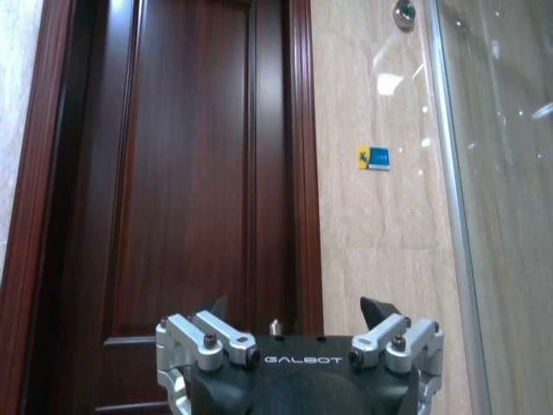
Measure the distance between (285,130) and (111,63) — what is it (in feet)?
2.008

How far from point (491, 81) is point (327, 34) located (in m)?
0.712

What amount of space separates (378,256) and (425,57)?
0.644 meters

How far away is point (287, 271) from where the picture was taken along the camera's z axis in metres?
0.919

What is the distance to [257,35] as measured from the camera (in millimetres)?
1069

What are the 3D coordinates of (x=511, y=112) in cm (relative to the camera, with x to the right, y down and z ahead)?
(92.6, -29.4, 115.0)

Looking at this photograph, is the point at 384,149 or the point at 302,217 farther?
the point at 384,149

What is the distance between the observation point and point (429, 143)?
3.382 feet

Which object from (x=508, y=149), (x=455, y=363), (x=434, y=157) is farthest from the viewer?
(x=508, y=149)

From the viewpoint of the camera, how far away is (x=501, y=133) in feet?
3.669

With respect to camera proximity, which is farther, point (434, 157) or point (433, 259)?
point (434, 157)

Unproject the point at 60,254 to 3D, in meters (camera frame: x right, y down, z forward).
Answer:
(-0.634, 0.097, 0.786)

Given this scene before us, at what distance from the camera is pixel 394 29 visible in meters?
1.095

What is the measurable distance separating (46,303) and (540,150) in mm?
1746

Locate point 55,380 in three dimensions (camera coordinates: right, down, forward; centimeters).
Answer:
(-61.4, 34.7, 74.7)

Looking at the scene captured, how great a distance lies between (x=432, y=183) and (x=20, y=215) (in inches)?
48.80

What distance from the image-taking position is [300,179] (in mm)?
894

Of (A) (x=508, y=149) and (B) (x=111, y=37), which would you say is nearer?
(B) (x=111, y=37)

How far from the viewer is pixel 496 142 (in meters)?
1.103

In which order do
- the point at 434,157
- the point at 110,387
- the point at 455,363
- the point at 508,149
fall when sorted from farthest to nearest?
the point at 508,149, the point at 434,157, the point at 455,363, the point at 110,387

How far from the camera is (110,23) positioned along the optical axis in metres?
0.960

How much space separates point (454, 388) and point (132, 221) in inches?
42.08

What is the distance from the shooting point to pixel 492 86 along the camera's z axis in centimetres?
115.8
